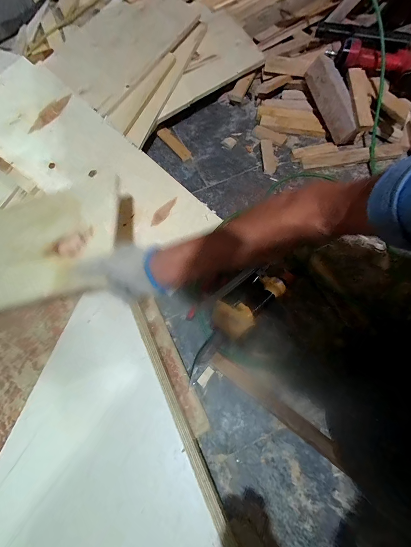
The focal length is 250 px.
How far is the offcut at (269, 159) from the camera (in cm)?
72.8
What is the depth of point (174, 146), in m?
0.742
